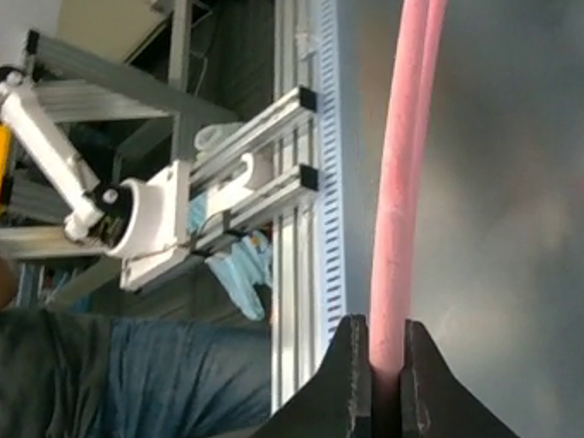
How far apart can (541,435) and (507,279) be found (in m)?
0.128

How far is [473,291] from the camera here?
564 millimetres

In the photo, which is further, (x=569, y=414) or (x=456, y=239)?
(x=456, y=239)

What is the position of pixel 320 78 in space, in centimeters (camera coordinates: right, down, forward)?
(3.7, -17.3, 83.8)

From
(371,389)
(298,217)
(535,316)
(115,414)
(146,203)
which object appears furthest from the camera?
(115,414)

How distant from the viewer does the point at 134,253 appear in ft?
3.188

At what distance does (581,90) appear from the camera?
52.5 centimetres

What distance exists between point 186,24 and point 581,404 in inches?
113.28

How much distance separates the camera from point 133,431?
1081mm

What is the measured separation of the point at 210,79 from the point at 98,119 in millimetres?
650

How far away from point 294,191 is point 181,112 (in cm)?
182.5

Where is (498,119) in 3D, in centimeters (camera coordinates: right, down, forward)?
(18.7, -9.0, 59.0)

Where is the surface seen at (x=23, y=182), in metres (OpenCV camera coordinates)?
(-0.777, -0.104, 2.110)

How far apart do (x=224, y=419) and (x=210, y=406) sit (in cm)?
4.0

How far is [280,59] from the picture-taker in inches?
36.59

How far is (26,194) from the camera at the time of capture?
211.2cm

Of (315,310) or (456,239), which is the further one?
(315,310)

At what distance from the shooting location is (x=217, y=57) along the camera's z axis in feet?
10.022

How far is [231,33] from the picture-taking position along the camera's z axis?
299.8 centimetres

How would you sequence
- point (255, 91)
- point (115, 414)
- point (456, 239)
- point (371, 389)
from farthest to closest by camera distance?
point (255, 91) → point (115, 414) → point (456, 239) → point (371, 389)

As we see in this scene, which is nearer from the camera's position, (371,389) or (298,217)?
(371,389)

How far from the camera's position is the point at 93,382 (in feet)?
3.543

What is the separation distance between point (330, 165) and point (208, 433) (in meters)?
0.581
